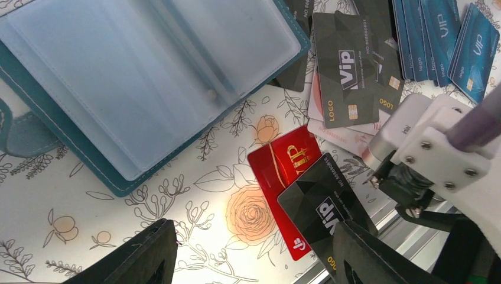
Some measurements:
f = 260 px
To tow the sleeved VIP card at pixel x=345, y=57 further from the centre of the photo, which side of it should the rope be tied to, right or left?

right

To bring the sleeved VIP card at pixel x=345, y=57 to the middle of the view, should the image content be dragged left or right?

left

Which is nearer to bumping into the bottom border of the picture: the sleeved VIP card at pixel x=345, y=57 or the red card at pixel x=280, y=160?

the red card

